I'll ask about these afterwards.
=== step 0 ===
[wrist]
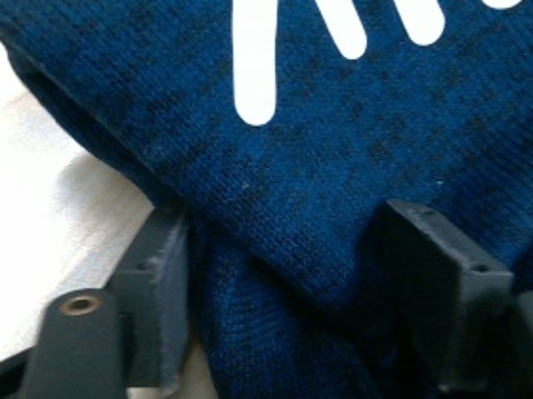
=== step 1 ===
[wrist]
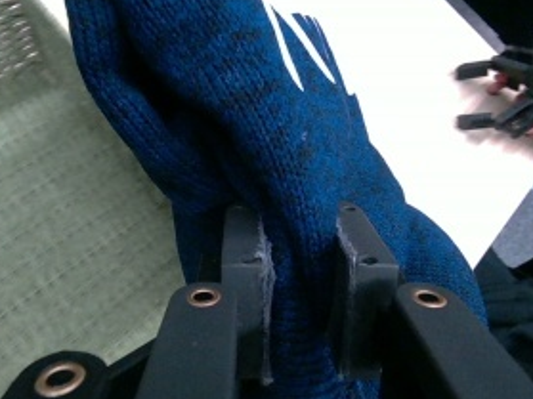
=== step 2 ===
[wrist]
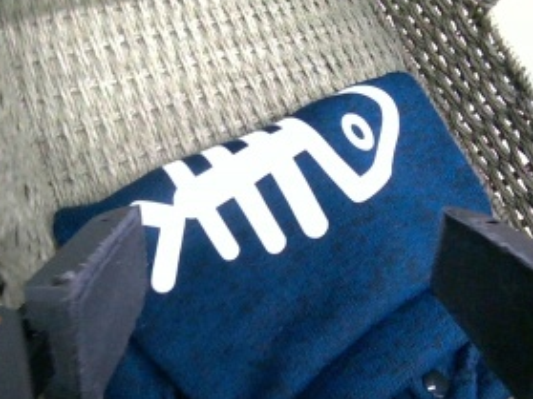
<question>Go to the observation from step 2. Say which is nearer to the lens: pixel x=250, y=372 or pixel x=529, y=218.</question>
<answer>pixel x=250, y=372</answer>
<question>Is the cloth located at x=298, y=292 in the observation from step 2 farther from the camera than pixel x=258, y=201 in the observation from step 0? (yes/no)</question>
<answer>yes</answer>
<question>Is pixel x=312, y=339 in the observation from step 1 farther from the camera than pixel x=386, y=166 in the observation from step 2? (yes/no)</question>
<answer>no</answer>
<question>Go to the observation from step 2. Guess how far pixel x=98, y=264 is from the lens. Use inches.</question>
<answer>approx. 2.8 inches</answer>
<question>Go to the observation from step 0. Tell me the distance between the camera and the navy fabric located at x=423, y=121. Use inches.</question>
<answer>approx. 4.4 inches</answer>
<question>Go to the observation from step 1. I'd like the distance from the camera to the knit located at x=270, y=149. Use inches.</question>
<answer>approx. 3.4 inches</answer>
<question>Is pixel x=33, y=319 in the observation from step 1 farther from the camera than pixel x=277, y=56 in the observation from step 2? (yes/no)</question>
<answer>yes</answer>
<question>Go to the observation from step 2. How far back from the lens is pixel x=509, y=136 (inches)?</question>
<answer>approx. 9.8 inches</answer>
